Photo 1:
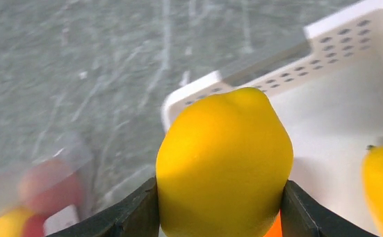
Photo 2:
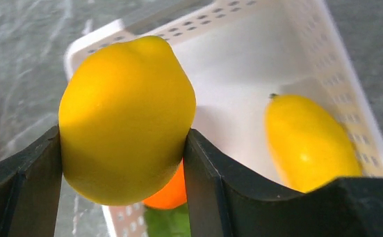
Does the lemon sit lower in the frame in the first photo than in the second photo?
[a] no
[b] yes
[b]
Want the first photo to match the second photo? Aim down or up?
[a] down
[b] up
[a]
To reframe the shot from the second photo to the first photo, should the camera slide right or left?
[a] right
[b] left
[b]
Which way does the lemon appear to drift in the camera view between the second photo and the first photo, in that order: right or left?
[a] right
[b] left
[a]
